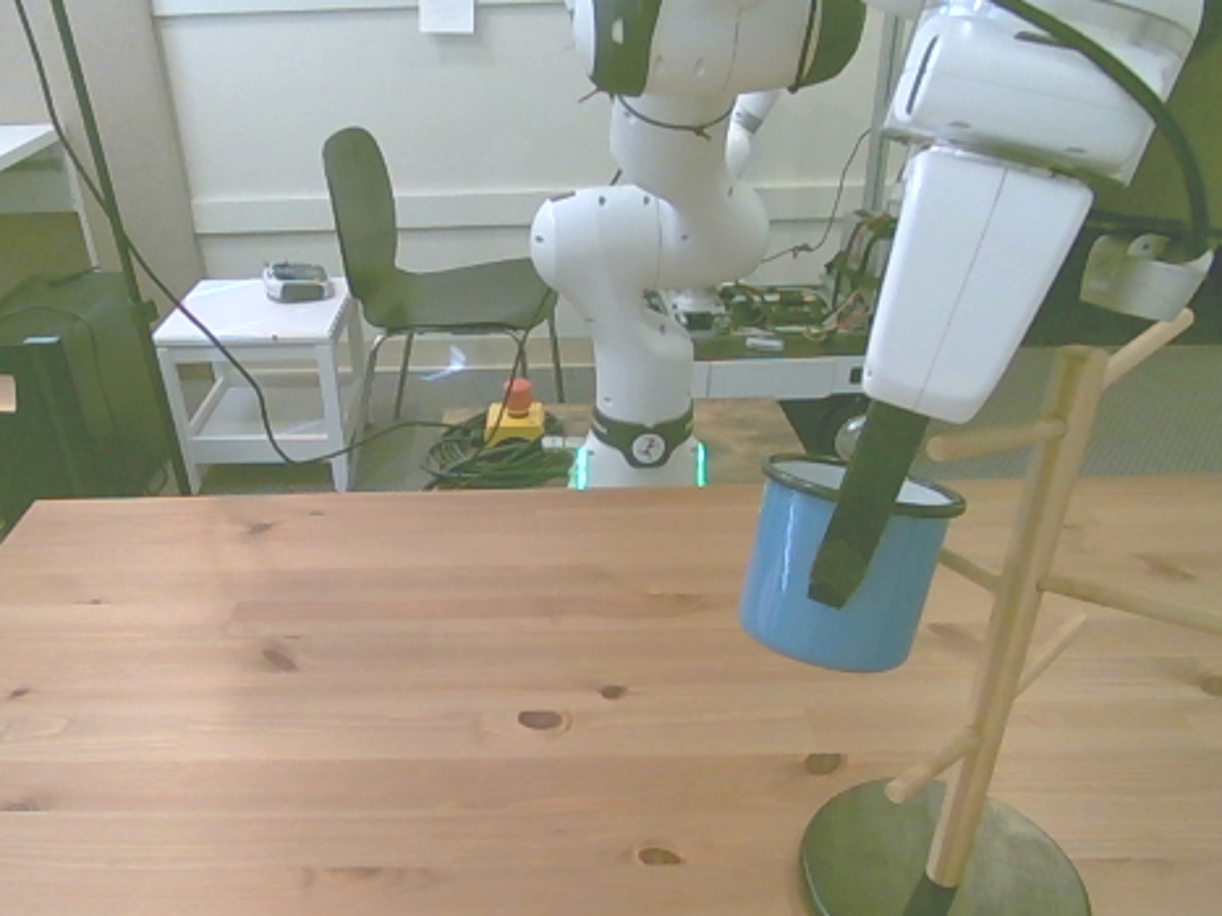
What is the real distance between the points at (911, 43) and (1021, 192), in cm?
9.7
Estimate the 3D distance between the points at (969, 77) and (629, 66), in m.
0.52
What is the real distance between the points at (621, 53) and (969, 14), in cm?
46.6
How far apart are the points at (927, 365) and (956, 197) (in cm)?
4.8
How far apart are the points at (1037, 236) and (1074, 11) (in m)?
0.08
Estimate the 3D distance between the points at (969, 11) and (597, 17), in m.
0.48
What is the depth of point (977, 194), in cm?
29.6
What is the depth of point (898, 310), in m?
0.31
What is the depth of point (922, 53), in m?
0.34
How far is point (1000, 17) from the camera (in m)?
0.32
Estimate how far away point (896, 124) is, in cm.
35.8
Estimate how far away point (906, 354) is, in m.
0.31
